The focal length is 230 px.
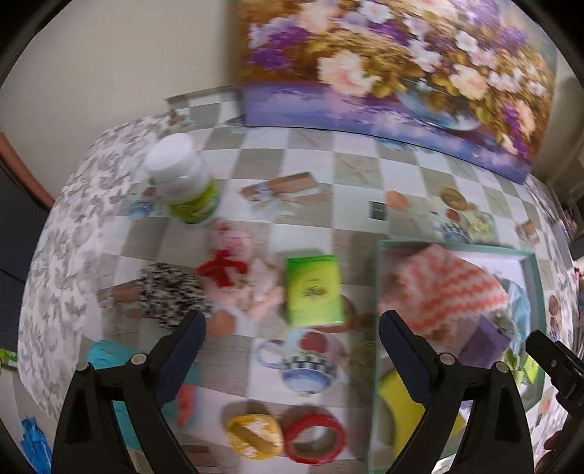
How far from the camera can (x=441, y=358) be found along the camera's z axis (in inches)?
2.59

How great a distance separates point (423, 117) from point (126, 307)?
1.605ft

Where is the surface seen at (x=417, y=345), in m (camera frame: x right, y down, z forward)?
(0.053, 0.039, 0.077)

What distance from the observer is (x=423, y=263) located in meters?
0.163

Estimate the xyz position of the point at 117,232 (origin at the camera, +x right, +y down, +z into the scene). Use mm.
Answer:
(-250, -26, 250)

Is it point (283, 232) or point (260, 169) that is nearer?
point (283, 232)

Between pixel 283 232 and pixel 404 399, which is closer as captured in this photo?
pixel 404 399

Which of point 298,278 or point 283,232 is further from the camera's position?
point 283,232

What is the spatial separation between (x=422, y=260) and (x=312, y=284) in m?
0.097

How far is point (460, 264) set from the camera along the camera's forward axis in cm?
19.0

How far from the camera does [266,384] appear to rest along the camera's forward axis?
17.9 centimetres

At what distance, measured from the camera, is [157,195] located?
0.891ft

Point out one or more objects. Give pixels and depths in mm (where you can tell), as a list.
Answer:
- red tape ring (316, 438)
- white bottle (183, 179): 176 mm
- red bow (222, 267): 184 mm
- black-and-white cloth (168, 292): 185 mm
- tray (456, 248): 202 mm
- green box (314, 288): 191 mm

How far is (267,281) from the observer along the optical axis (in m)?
0.203

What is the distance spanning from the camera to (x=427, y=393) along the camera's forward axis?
2.27 inches

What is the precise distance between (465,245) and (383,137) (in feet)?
0.683

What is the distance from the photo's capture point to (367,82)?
0.779 feet

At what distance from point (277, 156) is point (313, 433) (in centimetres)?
33.0
